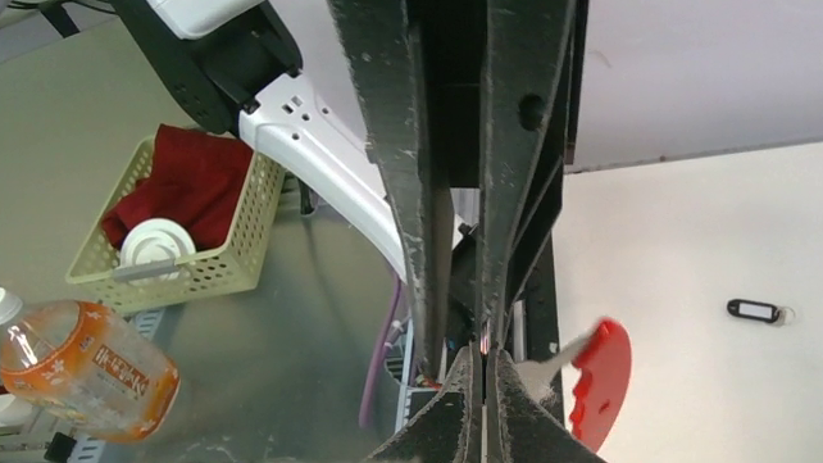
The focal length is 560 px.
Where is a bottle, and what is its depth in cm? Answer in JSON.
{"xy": [83, 367], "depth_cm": 50.1}
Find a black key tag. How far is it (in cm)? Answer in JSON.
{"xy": [748, 309], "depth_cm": 55.0}
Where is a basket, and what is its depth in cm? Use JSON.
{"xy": [216, 271], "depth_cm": 66.3}
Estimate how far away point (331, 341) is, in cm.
62.8
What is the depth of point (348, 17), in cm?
13.8
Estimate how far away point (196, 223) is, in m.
0.734
